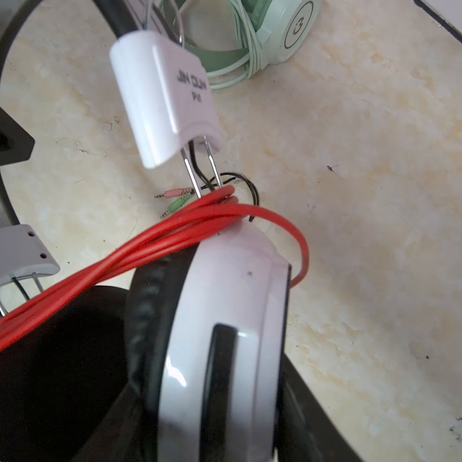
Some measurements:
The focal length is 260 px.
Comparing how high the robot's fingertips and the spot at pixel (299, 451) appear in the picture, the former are higher.
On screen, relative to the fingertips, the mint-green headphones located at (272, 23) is higher.
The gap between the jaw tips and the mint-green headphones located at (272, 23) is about 340mm.
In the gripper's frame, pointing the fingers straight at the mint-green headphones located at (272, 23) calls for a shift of 72mm right and 141mm up.
